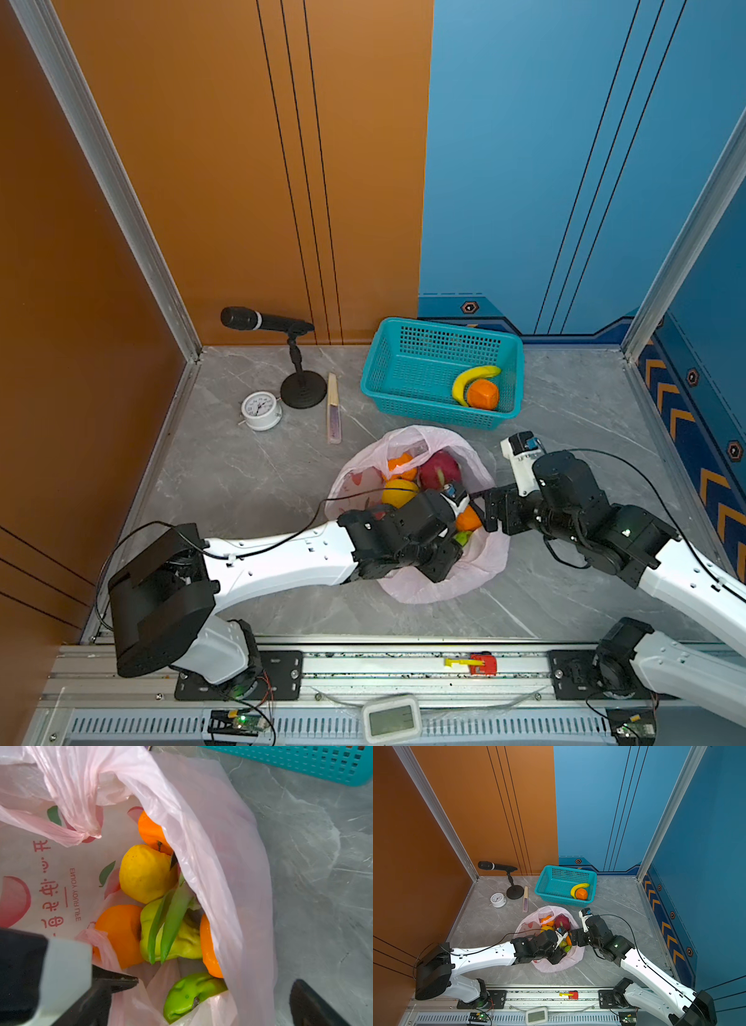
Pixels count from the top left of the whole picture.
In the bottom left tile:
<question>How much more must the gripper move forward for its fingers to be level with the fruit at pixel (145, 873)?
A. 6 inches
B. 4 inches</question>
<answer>A</answer>
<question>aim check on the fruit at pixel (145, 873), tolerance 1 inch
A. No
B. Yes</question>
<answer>A</answer>
